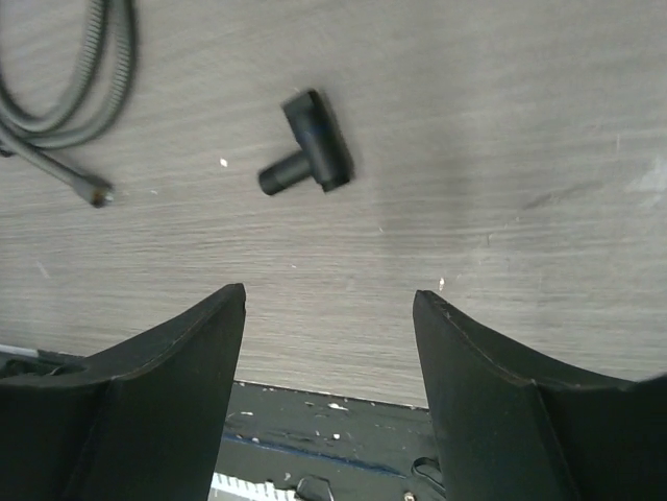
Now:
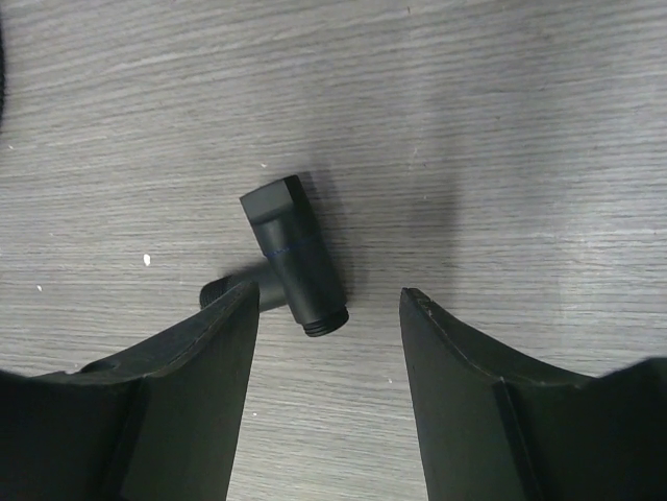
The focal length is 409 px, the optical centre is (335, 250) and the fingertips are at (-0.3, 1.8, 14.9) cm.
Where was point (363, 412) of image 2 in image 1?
[364, 255]
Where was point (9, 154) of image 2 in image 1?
[137, 101]
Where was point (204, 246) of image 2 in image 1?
[260, 148]
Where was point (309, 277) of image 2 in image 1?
[323, 150]
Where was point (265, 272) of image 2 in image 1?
[296, 156]
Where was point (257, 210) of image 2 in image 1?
[292, 111]
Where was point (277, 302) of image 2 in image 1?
[305, 172]
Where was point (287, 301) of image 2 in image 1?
[310, 169]
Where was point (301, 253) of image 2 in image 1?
[319, 135]
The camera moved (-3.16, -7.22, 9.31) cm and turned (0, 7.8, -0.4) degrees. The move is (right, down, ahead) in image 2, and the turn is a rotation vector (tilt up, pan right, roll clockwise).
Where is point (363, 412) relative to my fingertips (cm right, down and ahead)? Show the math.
Same point in image 1: (364, 255)
Lens distortion: small
With the camera's turn undone = (364, 255) rotated by (0, -7.8, 0.4) degrees = (308, 255)
Disparity in y = 255 - 412 = -157 px
Pixels from centre = 255 - 250 = 5 px
Depth = (focal length × move down - pixels from centre × move ahead) / disparity = (409 × (-7.22) - 5 × 9.31) / (-157) = (-2952.98 - 46.55) / (-157) = -2999.53 / (-157) = 19.1 cm
Right of the camera = (x - centre x) × depth / focal length = (363 - 335) × 19.1 / 409 = 1.3 cm
Down from the camera = (y - centre y) × depth / focal length = (412 - 250) × 19.1 / 409 = 7.6 cm
From the fingertips = (right, down, depth) - fingertips = (1.3, 7.6, 19.1) - (-0.3, 1.8, 14.9) = (1.6, 5.8, 4.2) cm
If I closed now, would that point be between the fingertips? no
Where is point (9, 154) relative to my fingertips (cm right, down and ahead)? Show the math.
Same point in image 1: (137, 101)
Lens distortion: small
With the camera's turn undone = (137, 101) rotated by (0, -7.8, 0.4) degrees = (64, 87)
Disparity in y = 87 - 154 = -67 px
Pixels from centre = 87 - 250 = -163 px
Depth = (focal length × move down - pixels from centre × move ahead) / disparity = (409 × (-7.22) - (-163) × 9.31) / (-67) = (-2952.98 - (-1517.53)) / (-67) = -1435.45 / (-67) = 21.4 cm
Right of the camera ≈ -17.3 cm
Down from the camera ≈ -5.0 cm
From the fingertips = (right, down, depth) - fingertips = (-17.3, -5.0, 21.4) - (-0.3, 1.8, 14.9) = (-17.0, -6.8, 6.5) cm
If I closed now, would that point be between the fingertips? no
